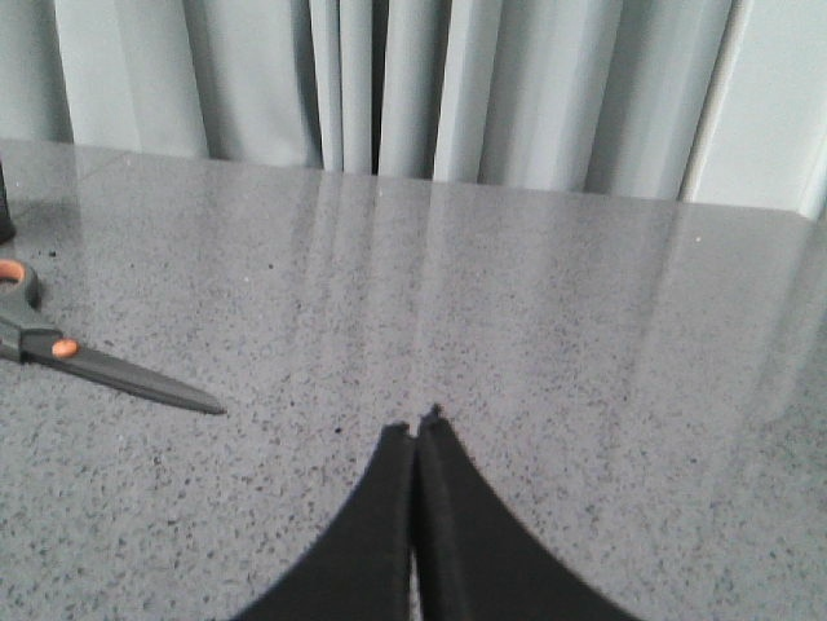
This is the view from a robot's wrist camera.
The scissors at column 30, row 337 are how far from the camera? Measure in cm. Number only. 28.8
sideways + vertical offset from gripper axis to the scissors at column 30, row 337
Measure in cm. left by 17.3 / down by 4.7
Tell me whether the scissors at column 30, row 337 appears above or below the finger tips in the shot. above
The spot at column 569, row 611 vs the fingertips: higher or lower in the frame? lower
